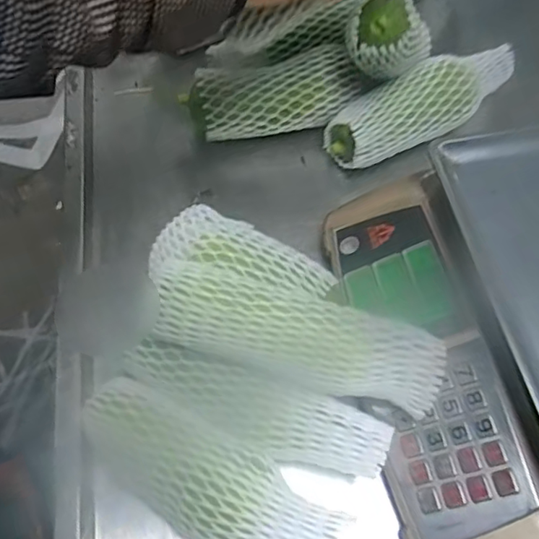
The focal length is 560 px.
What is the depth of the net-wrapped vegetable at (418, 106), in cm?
60.9
